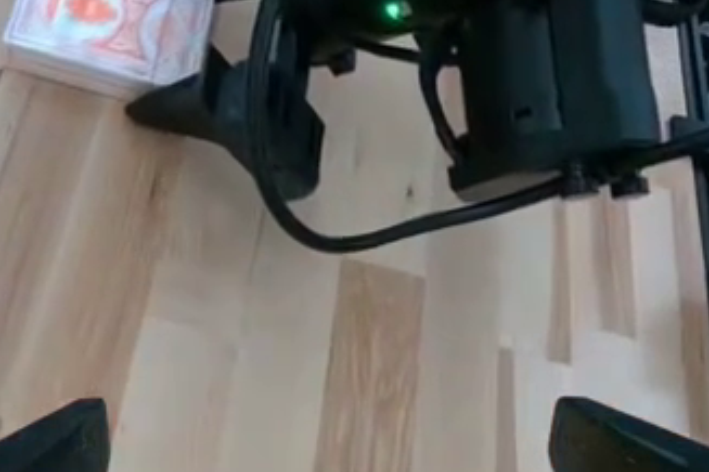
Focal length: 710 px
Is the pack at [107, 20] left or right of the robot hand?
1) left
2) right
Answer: 1
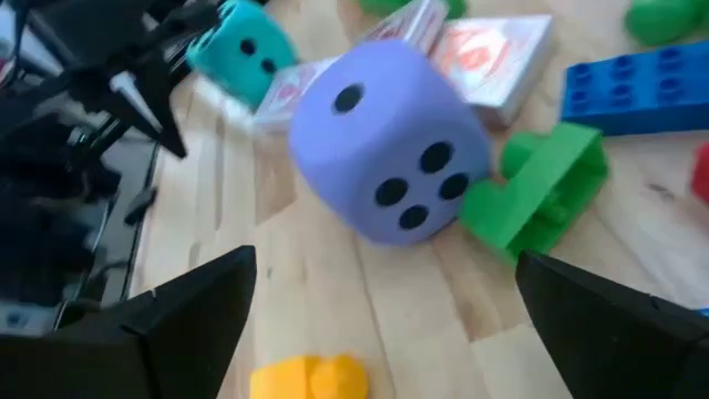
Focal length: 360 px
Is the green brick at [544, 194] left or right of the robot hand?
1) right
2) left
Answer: 1
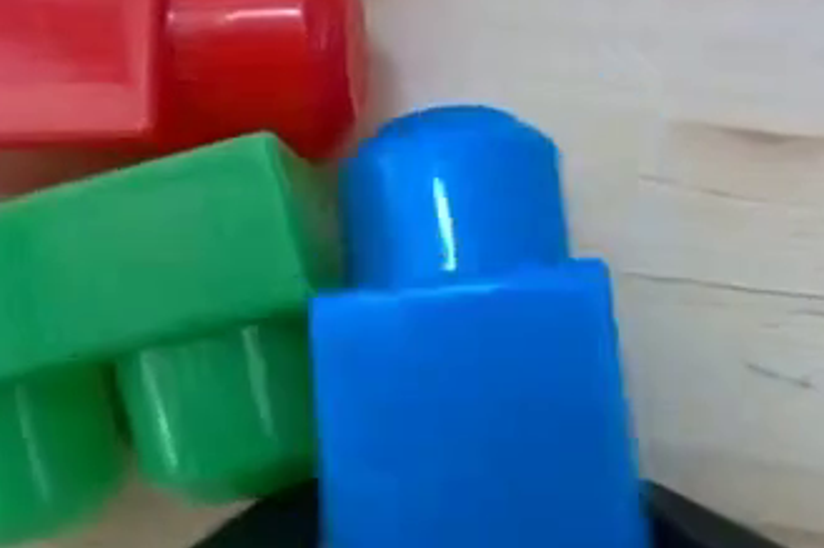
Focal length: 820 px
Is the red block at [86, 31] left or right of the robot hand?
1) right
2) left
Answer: 2
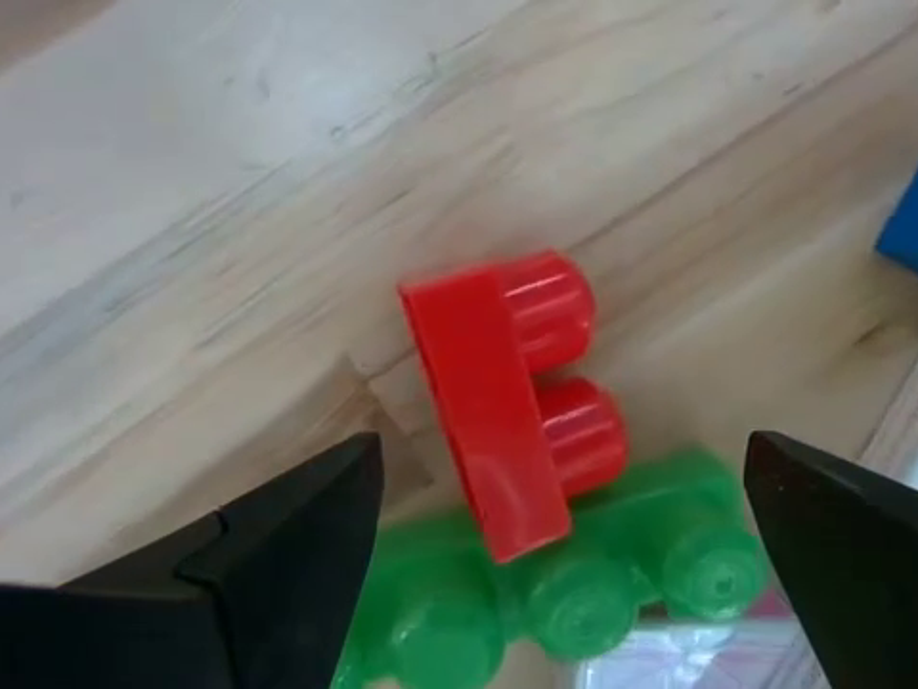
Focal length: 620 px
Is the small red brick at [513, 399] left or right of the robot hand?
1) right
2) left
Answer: 2
